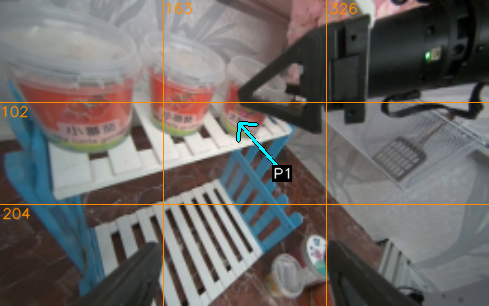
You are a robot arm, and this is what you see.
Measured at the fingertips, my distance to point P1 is 13.3 centimetres.
